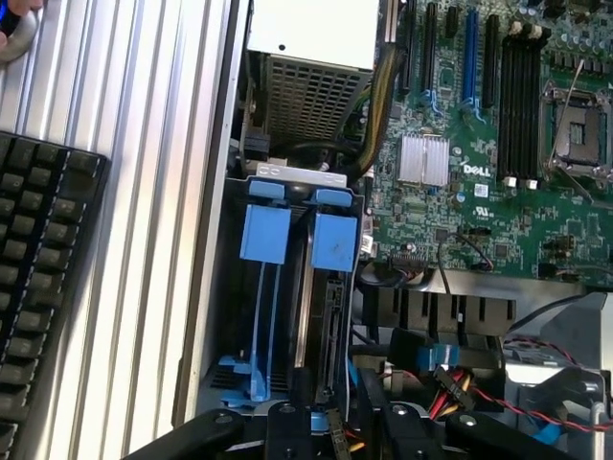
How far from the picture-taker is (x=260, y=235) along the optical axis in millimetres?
176

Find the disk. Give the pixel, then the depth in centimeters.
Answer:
(332, 317), 18.2 centimeters

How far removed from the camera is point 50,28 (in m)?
0.329

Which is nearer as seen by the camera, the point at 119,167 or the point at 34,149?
the point at 34,149

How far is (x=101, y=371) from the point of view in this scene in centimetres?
30.9

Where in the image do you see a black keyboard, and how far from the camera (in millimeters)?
(38,288), 277 millimeters

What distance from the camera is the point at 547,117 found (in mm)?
353

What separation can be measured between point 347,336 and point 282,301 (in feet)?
0.139

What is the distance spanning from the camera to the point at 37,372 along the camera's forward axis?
0.282 m

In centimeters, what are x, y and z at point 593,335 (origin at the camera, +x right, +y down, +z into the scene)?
(20.0, 7.0, 25.9)

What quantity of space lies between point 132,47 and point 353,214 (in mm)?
283

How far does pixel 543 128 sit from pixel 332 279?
0.294 meters

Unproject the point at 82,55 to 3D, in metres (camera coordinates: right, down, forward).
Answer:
(-0.198, -0.159, 0.331)

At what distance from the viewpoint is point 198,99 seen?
1.119 ft

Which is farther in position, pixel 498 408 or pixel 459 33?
pixel 459 33

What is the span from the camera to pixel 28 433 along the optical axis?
0.287 metres

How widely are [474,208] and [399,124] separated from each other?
10.1cm

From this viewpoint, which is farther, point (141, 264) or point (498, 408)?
point (141, 264)

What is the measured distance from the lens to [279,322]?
0.209 metres
